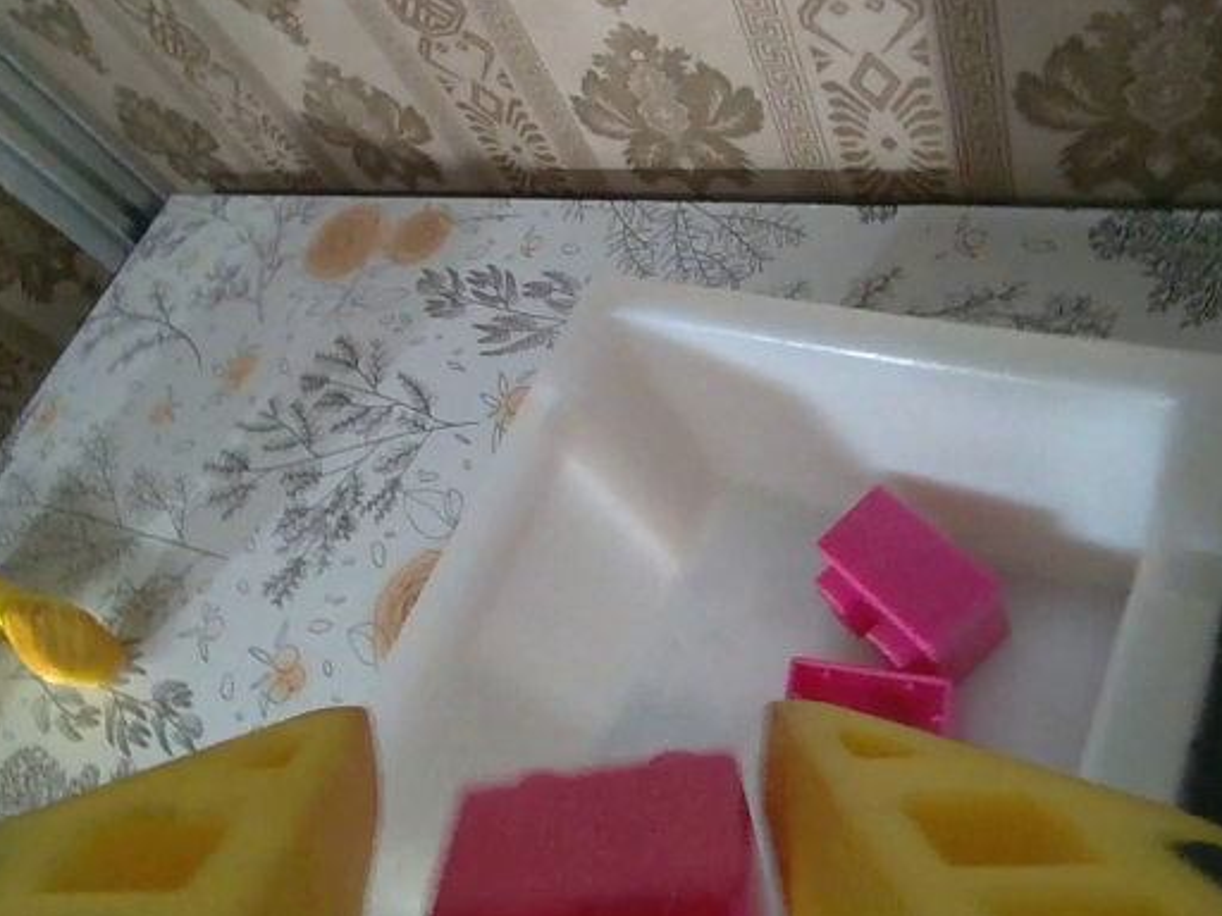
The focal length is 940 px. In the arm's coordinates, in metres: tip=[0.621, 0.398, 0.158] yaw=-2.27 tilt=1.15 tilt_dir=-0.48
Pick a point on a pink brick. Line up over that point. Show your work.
Pink brick: pixel (917, 700)
Spot straight below the gripper: (622, 781)
Gap right in the picture ≈ 0.026 m
Gap up in the picture ≈ 0.033 m
Picture right, in the arm's axes = (cos(yaw), sin(yaw)) = (cos(-2.27), sin(-2.27)) = (-0.644, -0.765)
Picture up, in the arm's axes = (-sin(yaw), cos(yaw)) = (0.765, -0.644)
Move = gap right × picture right + gap up × picture up = 0.026 × (-0.644, -0.765) + 0.033 × (0.765, -0.644) = (0.009, -0.041) m
New position = tip + move = (0.621, 0.398) + (0.009, -0.041) = (0.630, 0.357) m
Distance to move = √(0.009² + (-0.041)²) = 0.042 m
Lined up already (within 0.02 m)? 0.042 ≥ 0.02, so no
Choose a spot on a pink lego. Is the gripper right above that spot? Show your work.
Pink lego: pixel (900, 585)
Spot straight below the gripper: (622, 781)
Gap right in the picture ≈ 0.028 m
Gap up in the picture ≈ 0.052 m
Picture right, in the arm's axes = (cos(yaw), sin(yaw)) = (cos(-2.27), sin(-2.27)) = (-0.644, -0.765)
Picture up, in the arm's axes = (-sin(yaw), cos(yaw)) = (0.765, -0.644)
Move = gap right × picture right + gap up × picture up = 0.028 × (-0.644, -0.765) + 0.052 × (0.765, -0.644) = (0.022, -0.055) m
New position = tip + move = (0.621, 0.398) + (0.022, -0.055) = (0.643, 0.343) m
Distance to move = √(0.022² + (-0.055)²) = 0.059 m
Lined up (within 0.02 m)? 0.059 ≥ 0.02, so no
